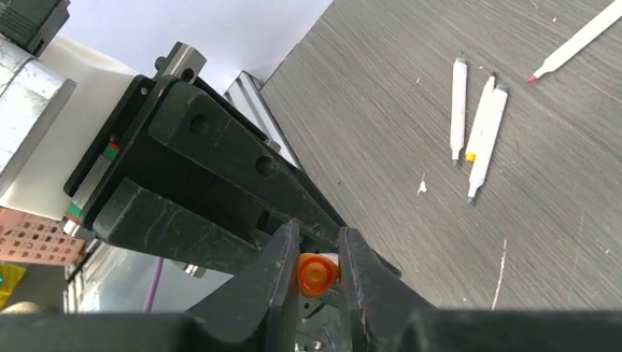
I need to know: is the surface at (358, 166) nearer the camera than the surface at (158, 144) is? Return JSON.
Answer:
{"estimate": false}
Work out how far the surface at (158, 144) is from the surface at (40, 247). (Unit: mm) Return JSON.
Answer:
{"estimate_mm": 878}
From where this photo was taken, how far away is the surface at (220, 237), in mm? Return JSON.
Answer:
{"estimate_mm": 177}
